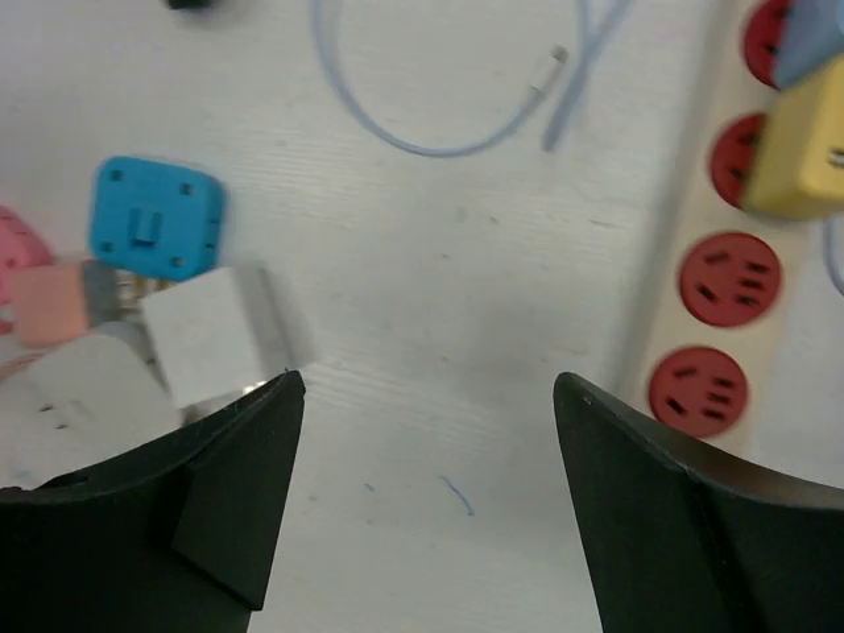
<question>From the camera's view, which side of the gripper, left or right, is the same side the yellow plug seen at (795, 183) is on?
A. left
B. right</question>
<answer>B</answer>
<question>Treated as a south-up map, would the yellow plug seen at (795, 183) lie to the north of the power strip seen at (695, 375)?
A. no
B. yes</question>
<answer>A</answer>
